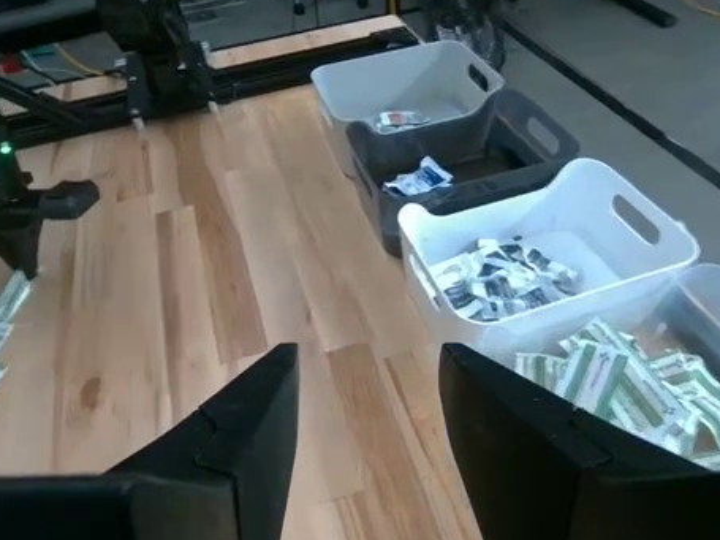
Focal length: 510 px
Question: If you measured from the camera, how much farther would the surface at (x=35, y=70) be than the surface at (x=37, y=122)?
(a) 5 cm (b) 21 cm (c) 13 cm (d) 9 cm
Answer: b

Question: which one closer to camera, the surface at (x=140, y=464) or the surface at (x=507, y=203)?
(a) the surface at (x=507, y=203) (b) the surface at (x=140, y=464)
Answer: b

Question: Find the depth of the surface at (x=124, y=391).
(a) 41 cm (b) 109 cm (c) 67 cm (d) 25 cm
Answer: a

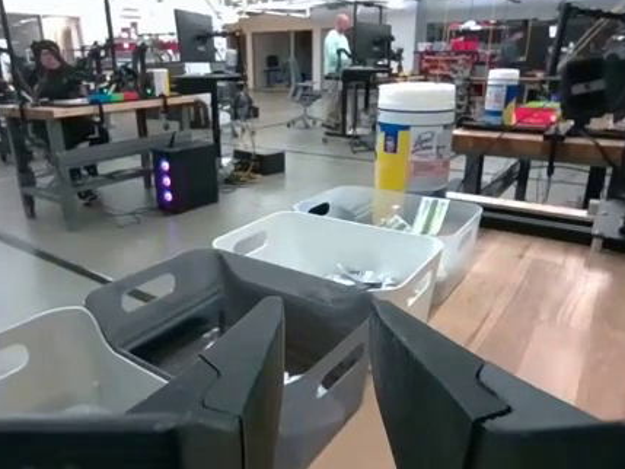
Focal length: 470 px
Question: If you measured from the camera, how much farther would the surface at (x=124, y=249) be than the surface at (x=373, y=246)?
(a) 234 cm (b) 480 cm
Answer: a

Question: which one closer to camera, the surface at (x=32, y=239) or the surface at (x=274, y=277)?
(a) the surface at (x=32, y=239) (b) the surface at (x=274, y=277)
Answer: b

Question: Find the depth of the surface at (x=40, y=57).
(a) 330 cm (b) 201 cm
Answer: a

